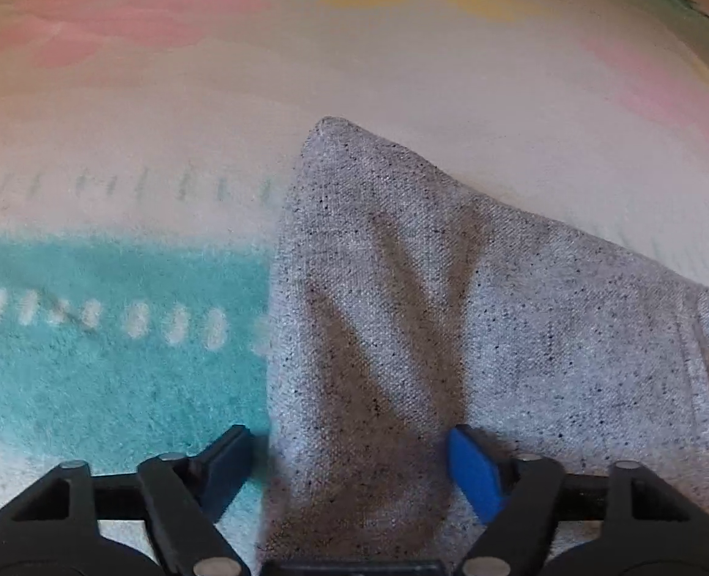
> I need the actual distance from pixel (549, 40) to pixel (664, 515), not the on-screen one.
18.2in
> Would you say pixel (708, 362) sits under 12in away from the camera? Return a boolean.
true
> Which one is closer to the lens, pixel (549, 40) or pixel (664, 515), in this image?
pixel (664, 515)
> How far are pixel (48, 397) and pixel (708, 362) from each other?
10.9in
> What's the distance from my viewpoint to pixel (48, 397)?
5.7in
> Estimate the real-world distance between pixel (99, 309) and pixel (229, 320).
2.2in
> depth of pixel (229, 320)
6.7in
